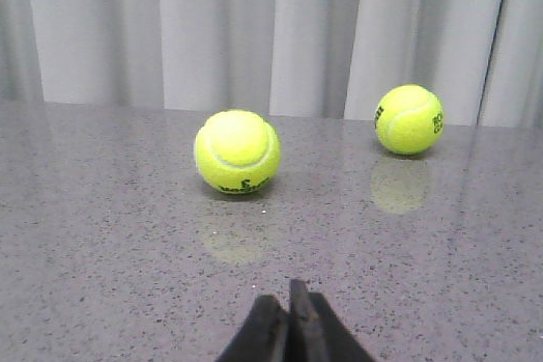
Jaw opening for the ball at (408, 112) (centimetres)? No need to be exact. 6
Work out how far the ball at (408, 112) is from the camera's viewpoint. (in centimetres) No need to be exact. 48
